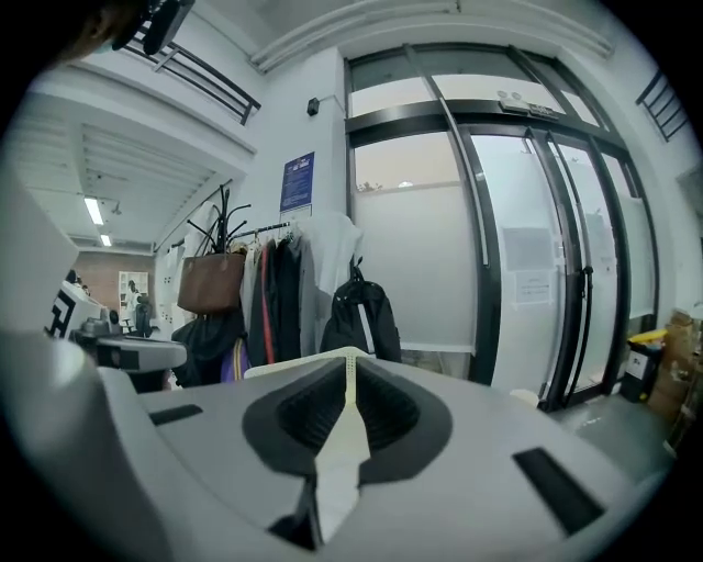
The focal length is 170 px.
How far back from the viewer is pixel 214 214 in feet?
2.679

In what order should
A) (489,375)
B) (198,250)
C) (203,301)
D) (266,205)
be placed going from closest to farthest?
(203,301)
(198,250)
(489,375)
(266,205)

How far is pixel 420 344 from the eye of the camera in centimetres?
108.8

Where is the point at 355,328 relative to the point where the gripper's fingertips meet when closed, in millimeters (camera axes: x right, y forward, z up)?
(37, 557, -156)

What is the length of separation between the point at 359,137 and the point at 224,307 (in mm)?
1709

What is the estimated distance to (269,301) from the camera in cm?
72.1

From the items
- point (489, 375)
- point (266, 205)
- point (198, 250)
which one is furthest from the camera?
point (266, 205)

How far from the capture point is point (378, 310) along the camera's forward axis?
0.690 metres

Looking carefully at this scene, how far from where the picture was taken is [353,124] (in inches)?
47.83

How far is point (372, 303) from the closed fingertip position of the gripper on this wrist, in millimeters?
619

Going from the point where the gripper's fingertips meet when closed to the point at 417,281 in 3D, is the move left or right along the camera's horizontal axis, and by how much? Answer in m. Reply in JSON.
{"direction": "right", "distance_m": 0.498}

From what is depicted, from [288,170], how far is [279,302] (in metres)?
1.075

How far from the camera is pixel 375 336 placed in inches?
25.34

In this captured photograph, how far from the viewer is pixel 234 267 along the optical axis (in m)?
0.707

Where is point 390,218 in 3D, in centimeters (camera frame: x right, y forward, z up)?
(32.4, 120.2, 44.8)

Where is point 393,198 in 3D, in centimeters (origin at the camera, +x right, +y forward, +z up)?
(35.8, 119.8, 62.3)

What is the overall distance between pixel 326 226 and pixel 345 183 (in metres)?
0.633

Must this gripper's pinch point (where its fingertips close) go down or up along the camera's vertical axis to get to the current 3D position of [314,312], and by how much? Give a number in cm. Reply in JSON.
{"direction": "down", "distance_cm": 10.1}

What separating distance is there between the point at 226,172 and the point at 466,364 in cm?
281.1

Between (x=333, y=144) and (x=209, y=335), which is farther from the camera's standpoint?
(x=333, y=144)

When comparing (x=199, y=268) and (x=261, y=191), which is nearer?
(x=199, y=268)

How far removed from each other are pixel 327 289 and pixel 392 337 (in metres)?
0.364

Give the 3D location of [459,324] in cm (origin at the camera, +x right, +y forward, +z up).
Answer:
(76.6, 99.0, -31.9)

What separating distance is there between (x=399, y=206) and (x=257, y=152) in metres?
1.578

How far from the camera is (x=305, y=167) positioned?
108.7 centimetres

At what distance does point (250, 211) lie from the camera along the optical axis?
4.311ft

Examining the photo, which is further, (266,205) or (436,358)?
(266,205)
